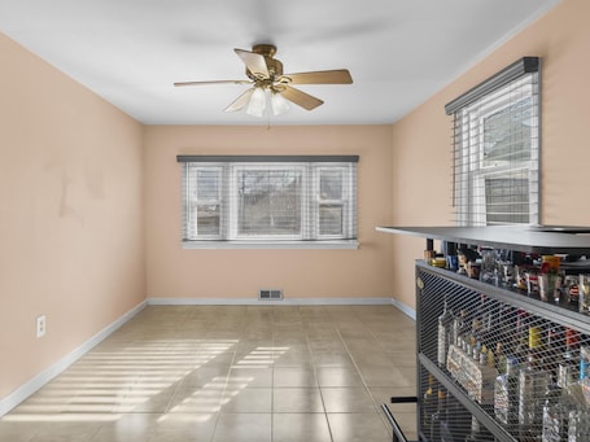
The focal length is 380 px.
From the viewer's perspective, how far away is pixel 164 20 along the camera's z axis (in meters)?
2.22

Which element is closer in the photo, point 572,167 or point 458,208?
point 572,167

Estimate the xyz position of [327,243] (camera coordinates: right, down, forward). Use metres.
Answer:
(0.41, 0.28, 5.00)

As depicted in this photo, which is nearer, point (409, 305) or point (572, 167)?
point (572, 167)

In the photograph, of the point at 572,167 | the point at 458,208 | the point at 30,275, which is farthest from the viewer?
the point at 458,208

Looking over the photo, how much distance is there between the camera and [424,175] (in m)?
4.10

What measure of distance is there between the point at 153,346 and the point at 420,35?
132 inches

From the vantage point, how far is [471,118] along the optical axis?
318 cm

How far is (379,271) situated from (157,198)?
3047mm

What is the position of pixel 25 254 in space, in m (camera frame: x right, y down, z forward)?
(-1.86, 0.23, 2.55)

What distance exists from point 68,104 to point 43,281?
4.79ft

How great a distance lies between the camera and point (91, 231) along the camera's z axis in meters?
3.50

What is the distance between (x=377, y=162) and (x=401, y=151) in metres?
0.36

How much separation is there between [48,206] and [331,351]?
2.61 m

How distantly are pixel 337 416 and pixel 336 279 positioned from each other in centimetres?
271

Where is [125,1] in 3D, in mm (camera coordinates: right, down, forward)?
(-926, -1193, 2019)

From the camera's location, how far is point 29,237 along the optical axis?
2595mm

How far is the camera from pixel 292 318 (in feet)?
14.6

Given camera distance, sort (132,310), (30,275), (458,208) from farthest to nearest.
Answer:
(132,310) → (458,208) → (30,275)

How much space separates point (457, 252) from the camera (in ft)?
5.78

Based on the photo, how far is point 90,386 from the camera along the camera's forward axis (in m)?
2.73

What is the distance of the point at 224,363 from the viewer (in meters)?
3.15

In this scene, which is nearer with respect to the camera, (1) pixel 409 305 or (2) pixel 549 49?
(2) pixel 549 49
